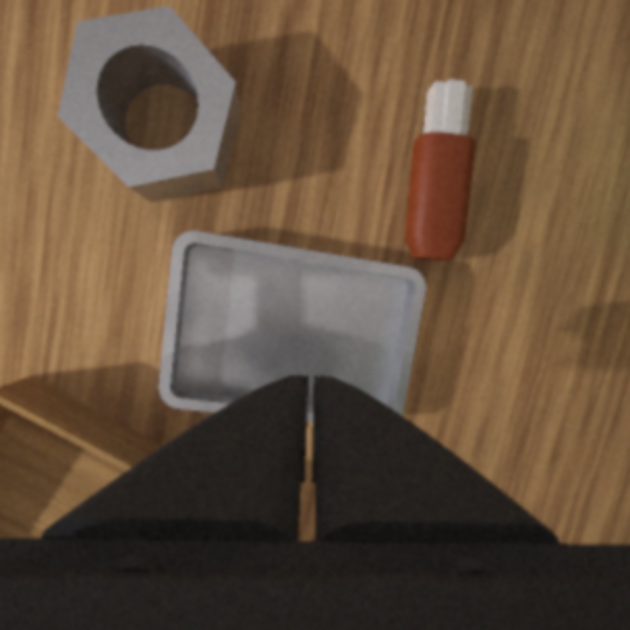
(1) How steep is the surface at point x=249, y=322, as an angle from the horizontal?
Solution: 0 deg
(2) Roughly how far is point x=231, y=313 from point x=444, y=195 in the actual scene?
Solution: 75 mm
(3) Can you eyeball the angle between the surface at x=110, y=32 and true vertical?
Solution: 90 deg
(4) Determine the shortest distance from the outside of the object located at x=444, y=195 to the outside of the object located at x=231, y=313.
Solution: 4 mm
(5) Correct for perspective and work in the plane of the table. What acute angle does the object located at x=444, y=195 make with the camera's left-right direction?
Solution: 87 deg
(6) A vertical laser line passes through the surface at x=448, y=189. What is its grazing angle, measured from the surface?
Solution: 90 deg
